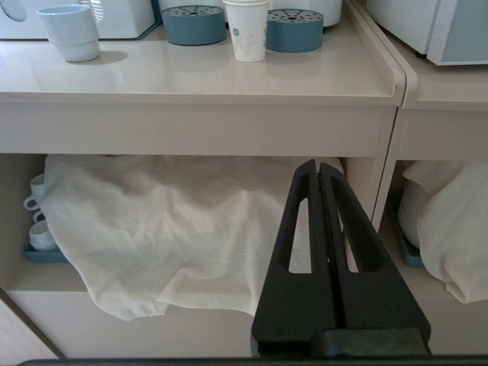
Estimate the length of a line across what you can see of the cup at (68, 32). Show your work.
Physical span ≈ 7.3 cm
Edge pixels: (49, 39), (95, 25)
Apparent span = √((95 − 49)² + (39 − 25)²) = 48 px
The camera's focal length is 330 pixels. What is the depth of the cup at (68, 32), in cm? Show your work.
Depth = focal length × physical span ÷ apparent span = 330 × 7.3 ÷ 48 = 50.2 cm
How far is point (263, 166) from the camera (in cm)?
78.1
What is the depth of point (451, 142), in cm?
49.8
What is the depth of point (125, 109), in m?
0.469
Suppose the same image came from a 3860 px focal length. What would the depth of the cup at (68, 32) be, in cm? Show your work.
Depth = focal length × physical span ÷ apparent span = 3860 × 7.3 ÷ 48 = 587.0 cm
